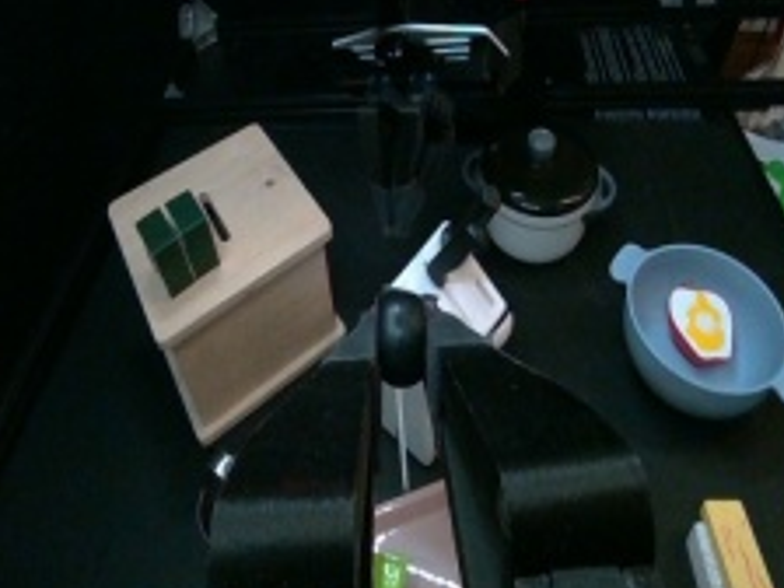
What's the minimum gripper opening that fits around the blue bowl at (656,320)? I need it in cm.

Around 12.1 centimeters

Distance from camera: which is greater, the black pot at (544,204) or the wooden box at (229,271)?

The black pot

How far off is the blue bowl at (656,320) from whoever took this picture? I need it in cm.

Around 47.0 centimeters

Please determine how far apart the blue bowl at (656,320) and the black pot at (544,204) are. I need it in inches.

Around 4.8 inches

